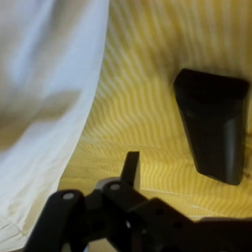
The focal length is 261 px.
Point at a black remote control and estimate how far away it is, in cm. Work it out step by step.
Position in the image: (215, 130)
Opposite edges: (183, 125), (246, 129)
Size in pixels = √((246 − 183)² + (129 − 125)²) = 63 px
Physical size ≈ 5.0 cm
Depth = focal length × physical size ÷ size in pixels = 261 × 5.0 ÷ 63 = 20.7 cm
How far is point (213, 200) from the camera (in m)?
0.382
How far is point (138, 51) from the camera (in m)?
0.180
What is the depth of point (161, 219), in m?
0.087
